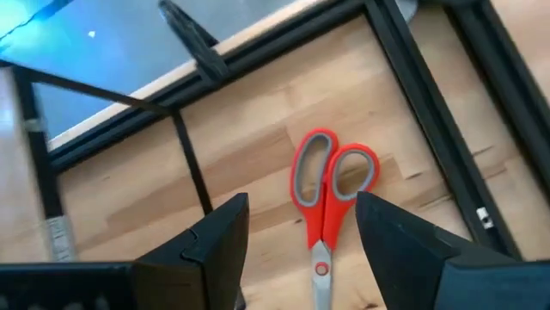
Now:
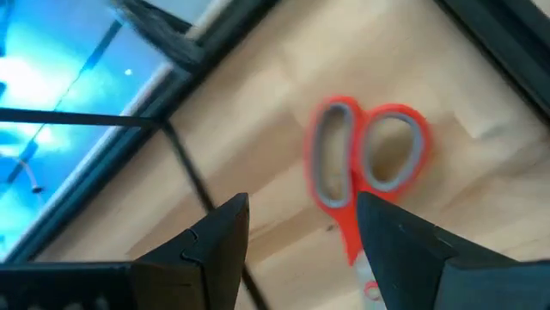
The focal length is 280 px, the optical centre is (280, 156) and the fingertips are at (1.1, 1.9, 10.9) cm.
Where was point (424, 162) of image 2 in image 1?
[371, 186]
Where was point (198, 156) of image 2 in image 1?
[198, 146]
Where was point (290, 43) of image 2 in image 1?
[297, 81]
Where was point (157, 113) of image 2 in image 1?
[173, 104]
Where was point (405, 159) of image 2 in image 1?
[361, 182]
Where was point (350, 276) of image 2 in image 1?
[306, 257]
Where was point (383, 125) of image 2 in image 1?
[350, 156]
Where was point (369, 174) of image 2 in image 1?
[335, 187]
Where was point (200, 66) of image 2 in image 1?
[222, 78]
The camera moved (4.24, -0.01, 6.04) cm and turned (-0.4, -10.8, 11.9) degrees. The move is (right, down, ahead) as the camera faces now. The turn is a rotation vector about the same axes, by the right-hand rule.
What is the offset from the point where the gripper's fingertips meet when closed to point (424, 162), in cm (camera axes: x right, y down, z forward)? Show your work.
Same point in image 1: (371, 186)
Lens distortion: small, but the parallax is too slight for a reliable depth
Depth ≈ 15.1 cm
Right of the camera = (x - centre x) · depth / focal length = (424 - 280) · 15.1 / 280 = 7.8 cm
Down from the camera = (y - centre y) · depth / focal length = (162 - 156) · 15.1 / 280 = 0.3 cm
Offset = (right, down, depth) - fingertips = (7.8, 0.3, 15.1) - (1.1, 1.9, 10.9) = (6.7, -1.6, 4.2) cm
If I closed now, would that point be between the fingertips? no
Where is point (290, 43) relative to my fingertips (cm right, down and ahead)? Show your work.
Same point in image 1: (297, 81)
Lens distortion: small
With the camera's turn undone = (297, 81) rotated by (0.4, 10.8, -11.9) degrees = (334, 70)
Parallax in x = 334 - 290 = 44 px
Pixels from centre = 334 - 280 = 54 px
Depth = (focal length · move right - pixels from centre · move ahead) / parallax = (280 · 4.24 - 54 · 6.04) / 44 = (1187.2 - 326.16) / 44 = 861.04 / 44 = 19.6 cm
Right of the camera = (x - centre x) · depth / focal length = (290 - 280) · 19.6 / 280 = 0.7 cm
Down from the camera = (y - centre y) · depth / focal length = (43 - 156) · 19.6 / 280 = -7.9 cm
Offset = (right, down, depth) - fingertips = (0.7, -7.9, 19.6) - (1.1, 1.9, 10.9) = (-0.4, -9.8, 8.7) cm
If I closed now, would that point be between the fingertips? no
